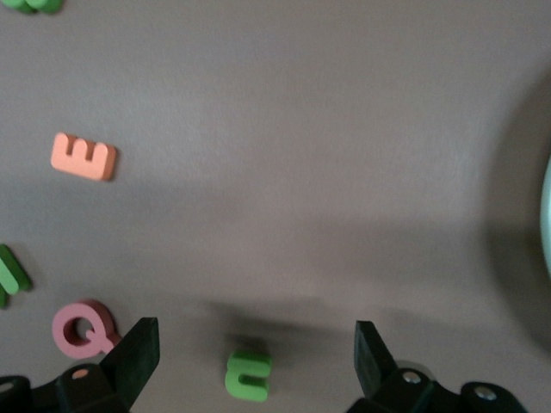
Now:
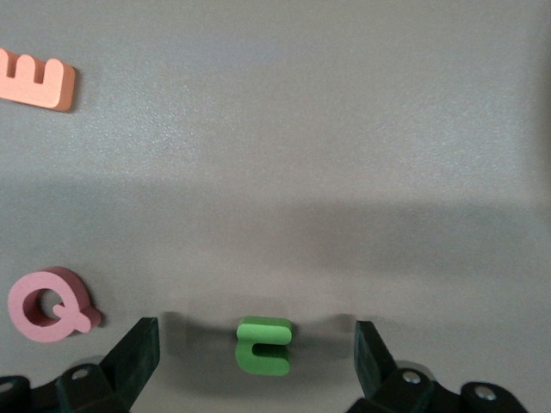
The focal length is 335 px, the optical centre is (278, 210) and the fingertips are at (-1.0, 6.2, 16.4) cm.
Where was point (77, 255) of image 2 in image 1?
[106, 290]
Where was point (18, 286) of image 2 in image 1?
[60, 315]
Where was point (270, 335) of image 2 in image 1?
[253, 368]
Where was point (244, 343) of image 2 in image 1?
[232, 373]
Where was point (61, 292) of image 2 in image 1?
[92, 320]
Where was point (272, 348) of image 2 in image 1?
[255, 378]
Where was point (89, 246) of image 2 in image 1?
[116, 283]
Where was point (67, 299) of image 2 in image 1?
[97, 326]
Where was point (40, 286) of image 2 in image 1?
[76, 314]
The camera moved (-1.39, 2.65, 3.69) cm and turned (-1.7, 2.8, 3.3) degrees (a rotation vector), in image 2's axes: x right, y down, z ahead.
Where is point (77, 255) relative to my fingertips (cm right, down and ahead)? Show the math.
In image 1: (106, 290)
Lens distortion: small
Corrected for the turn = (106, 290) rotated by (1.7, -2.8, -3.3) degrees = (91, 292)
Disparity in y = 292 - 255 = 37 px
Pixels from centre = 292 - 210 = 82 px
Depth = (focal length * move down - pixels from centre * move ahead) / disparity = (335 * 2.65 - 82 * 3.69) / 37 = (887.75 - 302.58) / 37 = 585.17 / 37 = 15.8 cm
Right of the camera = (x - centre x) * depth / focal length = (77 - 278) * 15.8 / 335 = -9.5 cm
Down from the camera = (y - centre y) * depth / focal length = (255 - 210) * 15.8 / 335 = 2.1 cm
From the fingertips = (right, down, depth) - fingertips = (-9.5, 2.1, 15.8) - (-1.0, 6.2, 16.4) = (-8.5, -4.1, -0.6) cm
Between the fingers? no
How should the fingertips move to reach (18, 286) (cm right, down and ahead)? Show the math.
In image 1: (60, 315)
Lens distortion: small
Corrected for the turn = (60, 315) rotated by (1.7, -2.8, -3.3) degrees = (45, 321)
Disparity in y = 321 - 286 = 35 px
Pixels from centre = 321 - 210 = 111 px
Depth = (focal length * move down - pixels from centre * move ahead) / disparity = (335 * 2.65 - 111 * 3.69) / 35 = (887.75 - 409.59) / 35 = 478.16 / 35 = 13.7 cm
Right of the camera: about -10.8 cm
Down from the camera: about 3.2 cm
From the fingertips = (right, down, depth) - fingertips = (-10.8, 3.2, 13.7) - (-1.0, 6.2, 16.4) = (-9.8, -3.0, -2.7) cm
Between the fingers? no
